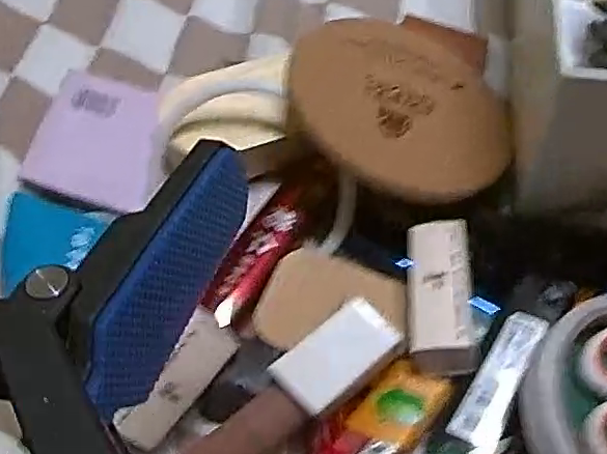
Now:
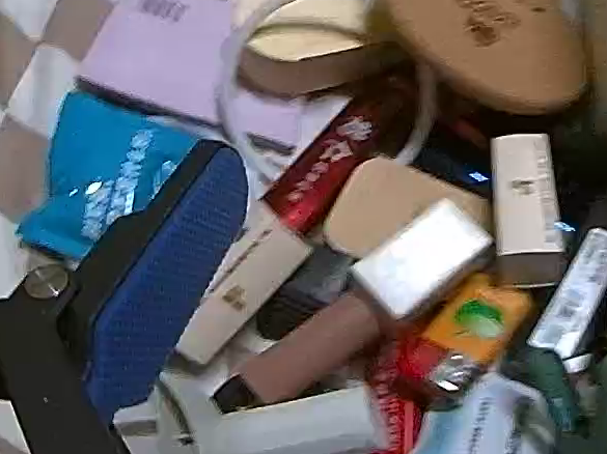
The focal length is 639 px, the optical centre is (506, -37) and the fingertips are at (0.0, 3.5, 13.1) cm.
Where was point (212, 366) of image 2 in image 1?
[160, 449]
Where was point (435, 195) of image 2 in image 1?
[353, 290]
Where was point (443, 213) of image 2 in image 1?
[358, 311]
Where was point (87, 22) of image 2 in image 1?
[27, 120]
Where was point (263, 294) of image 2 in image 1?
[197, 387]
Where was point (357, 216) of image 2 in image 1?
[282, 309]
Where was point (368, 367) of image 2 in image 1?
[305, 446]
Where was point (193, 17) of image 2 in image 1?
[124, 111]
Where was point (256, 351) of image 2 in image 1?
[200, 434]
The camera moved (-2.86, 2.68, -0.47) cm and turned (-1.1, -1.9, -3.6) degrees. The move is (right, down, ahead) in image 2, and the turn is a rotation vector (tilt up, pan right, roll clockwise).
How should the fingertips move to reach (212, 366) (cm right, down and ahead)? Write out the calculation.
In image 1: (160, 449)
Lens distortion: too large to triangulate
Estimated depth: about 15.6 cm
Right of the camera: about -9.2 cm
Down from the camera: about 12.7 cm
Offset = (right, down, depth) - fingertips = (-9.2, 12.7, 15.6) - (0.0, 3.5, 13.1) = (-9.2, 9.2, 2.5) cm
Would the fingertips close on that exact spot? no
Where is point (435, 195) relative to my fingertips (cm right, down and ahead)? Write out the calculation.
In image 1: (353, 290)
Lens distortion: too large to triangulate
Estimated depth: about 21.6 cm
Right of the camera: about -2.5 cm
Down from the camera: about 8.3 cm
Offset = (right, down, depth) - fingertips = (-2.5, 8.3, 21.6) - (0.0, 3.5, 13.1) = (-2.5, 4.8, 8.5) cm
Would the fingertips close on that exact spot? no
